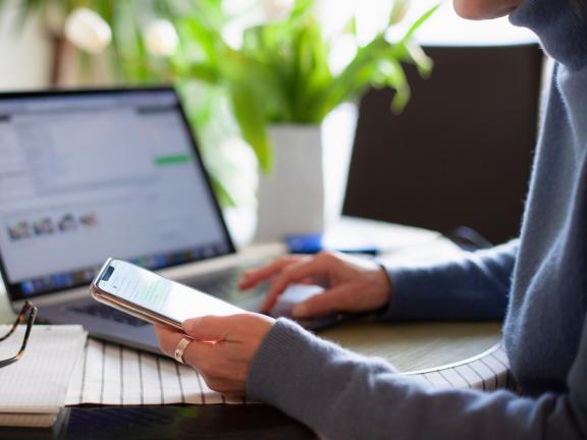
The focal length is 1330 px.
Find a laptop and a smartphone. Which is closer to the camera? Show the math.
Laptop: pixel (96, 200), depth: about 147.0 cm
Smartphone: pixel (153, 294), depth: about 116.7 cm
Comparison: 116.7 < 147.0
Answer: smartphone
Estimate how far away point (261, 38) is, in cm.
176.6
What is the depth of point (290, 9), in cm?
173.6
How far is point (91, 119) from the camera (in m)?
1.498
